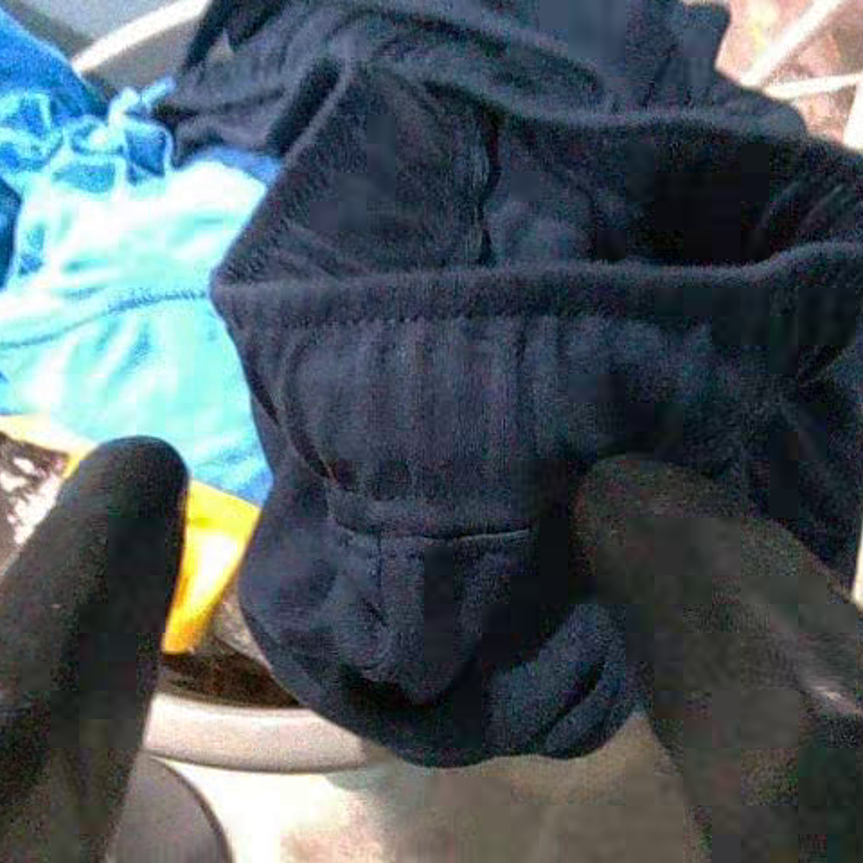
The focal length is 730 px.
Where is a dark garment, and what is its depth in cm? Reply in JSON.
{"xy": [484, 295], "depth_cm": 9.5}
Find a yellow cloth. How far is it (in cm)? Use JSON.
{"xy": [220, 520], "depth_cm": 19.5}
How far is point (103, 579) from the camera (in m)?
0.071
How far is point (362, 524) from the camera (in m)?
0.115
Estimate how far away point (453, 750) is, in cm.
13.9
